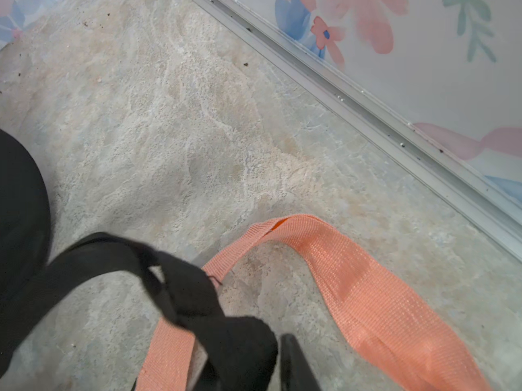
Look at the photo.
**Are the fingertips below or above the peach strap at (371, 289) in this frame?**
The fingertips appear below the peach strap at (371, 289) in the frame.

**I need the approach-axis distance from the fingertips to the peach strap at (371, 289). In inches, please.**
It's 2.7 inches.

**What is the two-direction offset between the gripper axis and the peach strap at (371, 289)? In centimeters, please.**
Go 7.0 centimeters to the right and 4.0 centimeters down.

